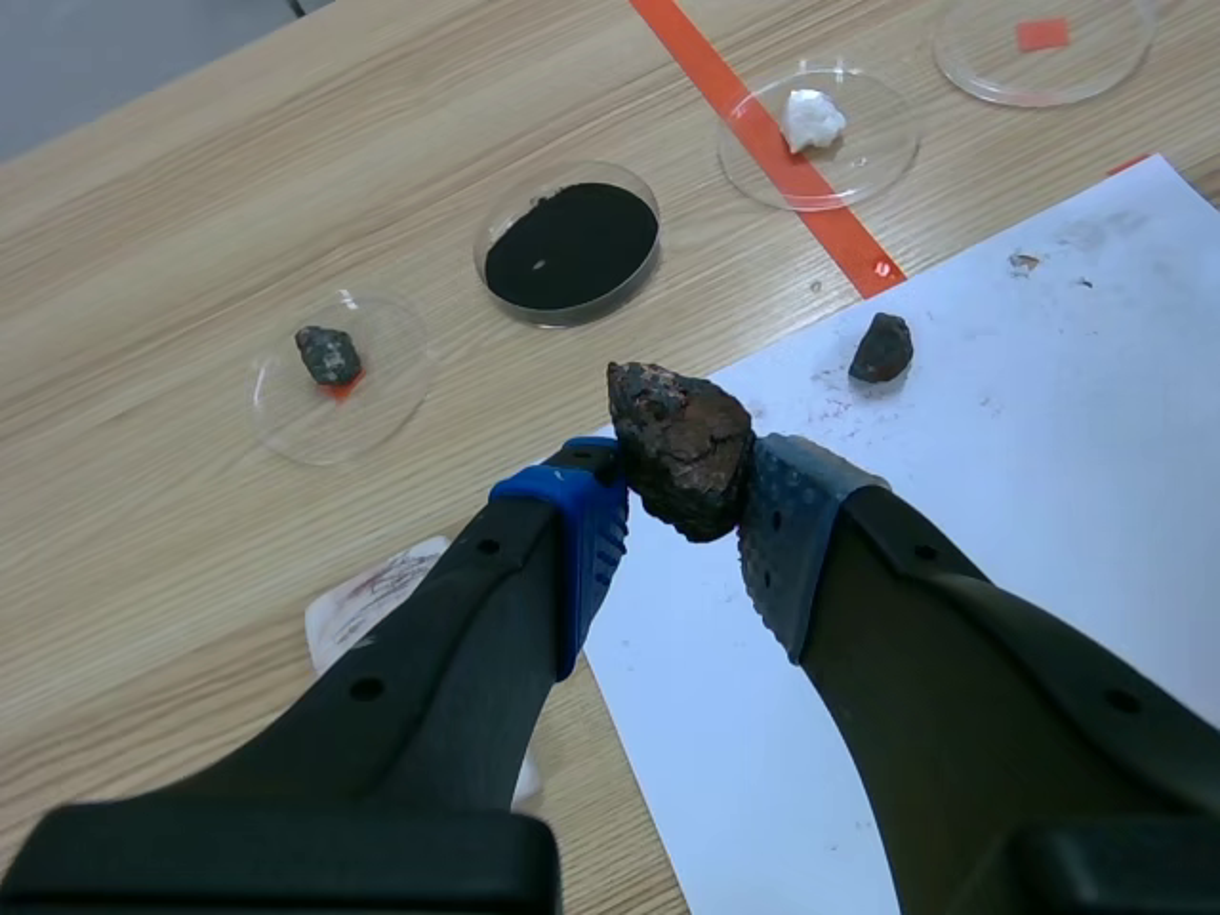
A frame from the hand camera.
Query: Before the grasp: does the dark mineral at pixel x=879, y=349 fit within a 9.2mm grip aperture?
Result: No
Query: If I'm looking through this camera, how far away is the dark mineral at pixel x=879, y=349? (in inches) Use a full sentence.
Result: Looking through the camera, the dark mineral at pixel x=879, y=349 is about 11.1in away.
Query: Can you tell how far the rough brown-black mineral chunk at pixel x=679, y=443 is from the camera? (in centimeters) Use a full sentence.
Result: Looking through the camera, the rough brown-black mineral chunk at pixel x=679, y=443 is about 13.3cm away.
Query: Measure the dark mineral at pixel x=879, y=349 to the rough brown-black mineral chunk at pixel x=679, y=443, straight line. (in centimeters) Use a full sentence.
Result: Measured in 3D, the distance from the dark mineral at pixel x=879, y=349 to the rough brown-black mineral chunk at pixel x=679, y=443 is 17.7cm.
